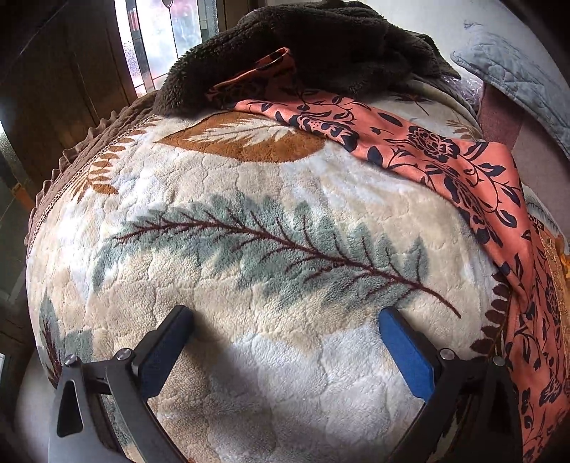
From where the picture was taken, the spot at (x=452, y=261) is about 10.6 cm away.
Of the plush leaf-patterned blanket @ (x=249, y=249) and the spot at (x=125, y=165), the camera is farther from the spot at (x=125, y=165).
The vector from the spot at (x=201, y=203) to the plush leaf-patterned blanket @ (x=249, y=249) has a length of 4.8 cm.
